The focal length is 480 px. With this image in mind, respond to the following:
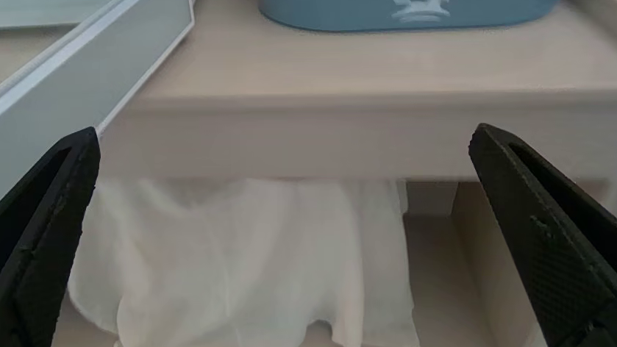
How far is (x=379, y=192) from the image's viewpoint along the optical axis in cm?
67.1

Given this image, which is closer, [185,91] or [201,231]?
[185,91]

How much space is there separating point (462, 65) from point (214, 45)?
245 millimetres

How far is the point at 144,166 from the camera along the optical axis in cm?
48.0

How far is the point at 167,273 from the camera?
2.306 feet

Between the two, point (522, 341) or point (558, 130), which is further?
point (522, 341)

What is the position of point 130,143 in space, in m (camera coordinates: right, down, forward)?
(-0.176, -0.030, 0.458)

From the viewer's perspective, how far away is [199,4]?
0.585 m

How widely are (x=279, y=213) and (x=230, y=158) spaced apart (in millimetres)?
184

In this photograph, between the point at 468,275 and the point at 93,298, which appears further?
the point at 468,275

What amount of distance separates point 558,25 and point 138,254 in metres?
0.603

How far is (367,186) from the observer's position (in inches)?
25.68

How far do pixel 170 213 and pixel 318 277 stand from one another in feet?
0.763

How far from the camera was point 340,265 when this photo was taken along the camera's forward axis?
0.689m

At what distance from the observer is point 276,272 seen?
69.0 centimetres

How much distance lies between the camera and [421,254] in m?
0.914

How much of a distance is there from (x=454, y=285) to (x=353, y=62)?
543 mm

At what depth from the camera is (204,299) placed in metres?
0.712

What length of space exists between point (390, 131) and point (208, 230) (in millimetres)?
321

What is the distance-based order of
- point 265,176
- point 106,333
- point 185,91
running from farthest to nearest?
point 106,333
point 265,176
point 185,91

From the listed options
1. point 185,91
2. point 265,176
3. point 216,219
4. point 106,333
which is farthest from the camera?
point 106,333

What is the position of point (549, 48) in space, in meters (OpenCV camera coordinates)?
(0.229, -0.120, 0.486)

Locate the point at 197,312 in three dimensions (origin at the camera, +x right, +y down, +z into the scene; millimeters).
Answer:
(-170, 212, 721)
